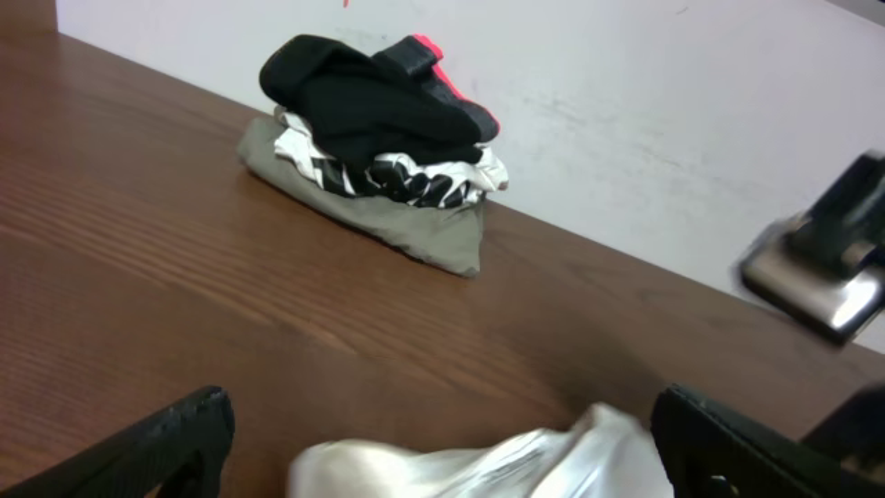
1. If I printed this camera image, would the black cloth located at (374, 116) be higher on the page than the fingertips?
yes
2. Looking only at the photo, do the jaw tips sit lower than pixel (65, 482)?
no
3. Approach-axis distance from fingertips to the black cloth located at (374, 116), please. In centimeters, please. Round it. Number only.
36
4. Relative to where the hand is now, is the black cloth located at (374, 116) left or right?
left
